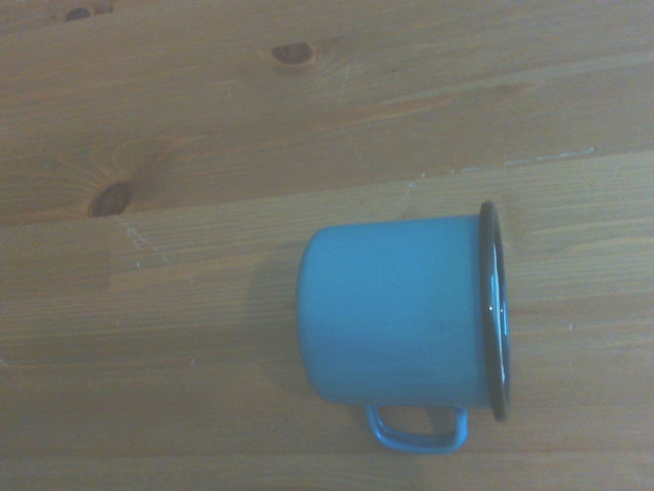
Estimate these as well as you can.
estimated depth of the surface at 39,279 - 38 cm
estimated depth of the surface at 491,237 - 24 cm
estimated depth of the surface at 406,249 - 25 cm
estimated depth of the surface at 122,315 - 36 cm
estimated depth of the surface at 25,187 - 40 cm
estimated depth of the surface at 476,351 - 23 cm
